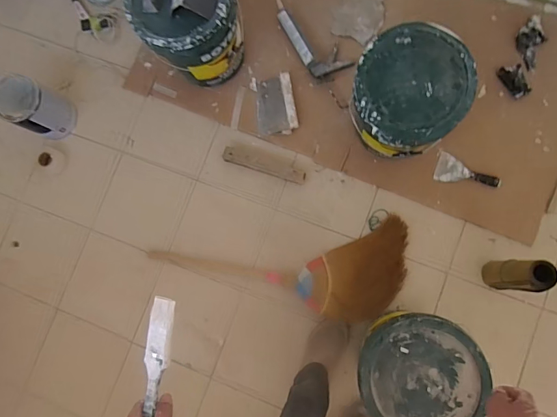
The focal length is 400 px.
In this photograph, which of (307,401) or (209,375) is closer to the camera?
(307,401)

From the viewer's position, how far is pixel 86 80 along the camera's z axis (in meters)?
1.561

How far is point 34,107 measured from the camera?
137.1cm

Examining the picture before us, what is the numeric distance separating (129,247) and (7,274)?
0.500m

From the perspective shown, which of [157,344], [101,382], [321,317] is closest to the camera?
[157,344]

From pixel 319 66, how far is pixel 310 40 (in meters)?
0.124

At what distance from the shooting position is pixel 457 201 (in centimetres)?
137.7

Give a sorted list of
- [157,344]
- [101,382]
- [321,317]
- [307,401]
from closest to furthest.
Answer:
[157,344]
[307,401]
[321,317]
[101,382]

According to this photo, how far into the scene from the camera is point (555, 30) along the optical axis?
4.622ft

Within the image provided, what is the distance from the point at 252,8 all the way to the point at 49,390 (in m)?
1.640

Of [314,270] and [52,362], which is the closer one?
[314,270]

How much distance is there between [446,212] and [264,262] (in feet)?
2.170

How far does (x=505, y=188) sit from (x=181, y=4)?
118.0 centimetres

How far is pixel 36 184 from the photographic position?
153.8cm

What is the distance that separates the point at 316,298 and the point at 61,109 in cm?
119.9

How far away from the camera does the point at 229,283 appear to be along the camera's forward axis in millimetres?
1432

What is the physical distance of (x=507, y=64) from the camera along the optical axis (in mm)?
1389

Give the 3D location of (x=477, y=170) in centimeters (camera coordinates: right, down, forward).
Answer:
(68.5, -13.0, 136.2)

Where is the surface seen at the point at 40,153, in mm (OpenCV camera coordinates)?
(-903, -208, 1519)

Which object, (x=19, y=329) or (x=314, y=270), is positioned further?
(x=19, y=329)

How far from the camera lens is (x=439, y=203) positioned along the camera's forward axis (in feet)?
4.565

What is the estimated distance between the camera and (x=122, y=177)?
152.4cm

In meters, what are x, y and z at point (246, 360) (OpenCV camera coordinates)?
(-0.113, 0.532, 1.397)
